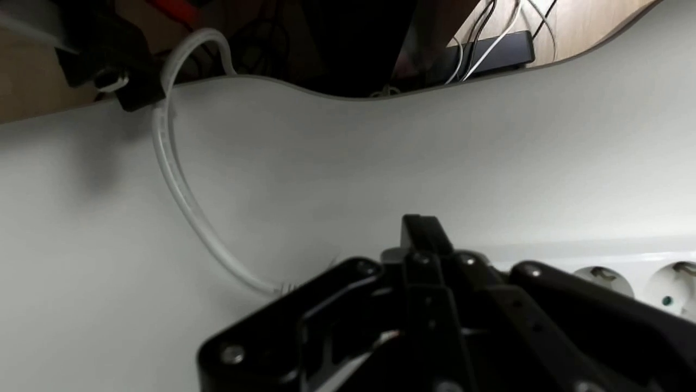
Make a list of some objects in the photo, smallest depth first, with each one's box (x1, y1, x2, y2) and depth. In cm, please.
1. black clamp: [54, 0, 165, 112], 17.8 cm
2. white power strip: [495, 252, 696, 322], 20.3 cm
3. white cable: [152, 28, 285, 295], 22.0 cm
4. black power adapter: [393, 30, 536, 92], 94.0 cm

